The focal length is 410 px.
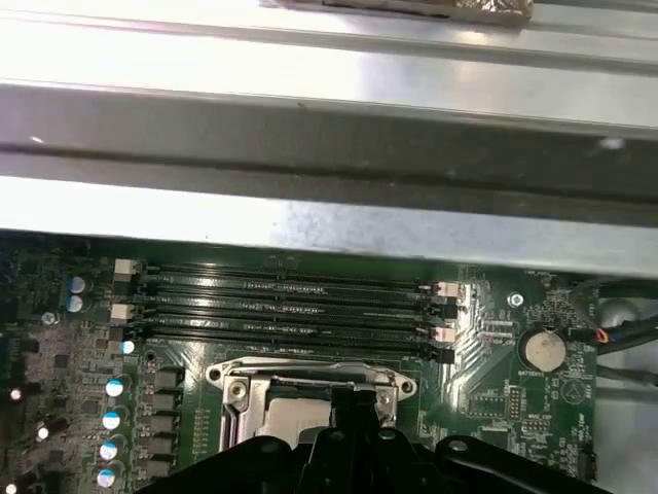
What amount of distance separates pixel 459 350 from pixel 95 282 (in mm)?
182

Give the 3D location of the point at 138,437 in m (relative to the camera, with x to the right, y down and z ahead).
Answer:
(-0.090, 0.089, 0.194)

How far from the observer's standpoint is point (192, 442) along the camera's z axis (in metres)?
0.195

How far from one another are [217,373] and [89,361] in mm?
62

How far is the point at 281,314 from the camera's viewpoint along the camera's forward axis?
0.197m

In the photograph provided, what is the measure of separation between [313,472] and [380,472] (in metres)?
0.019

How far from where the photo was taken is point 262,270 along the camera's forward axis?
198mm

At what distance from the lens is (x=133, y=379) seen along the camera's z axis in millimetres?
196

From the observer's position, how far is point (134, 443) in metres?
0.194

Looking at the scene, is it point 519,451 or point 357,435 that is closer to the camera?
point 357,435

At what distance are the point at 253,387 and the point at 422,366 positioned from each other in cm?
8.2

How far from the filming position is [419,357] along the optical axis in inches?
7.88

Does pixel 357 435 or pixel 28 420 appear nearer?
pixel 357 435

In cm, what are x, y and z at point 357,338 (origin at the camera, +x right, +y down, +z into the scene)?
(1.5, 4.2, 19.9)

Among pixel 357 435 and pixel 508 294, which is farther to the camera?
pixel 508 294

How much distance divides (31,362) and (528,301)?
0.246 metres

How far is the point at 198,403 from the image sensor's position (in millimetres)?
196

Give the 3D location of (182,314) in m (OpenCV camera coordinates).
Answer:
(-0.070, 0.030, 0.197)

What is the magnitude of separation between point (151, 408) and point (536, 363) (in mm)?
187

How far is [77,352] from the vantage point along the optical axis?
0.642 ft

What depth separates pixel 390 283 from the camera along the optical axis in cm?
20.0
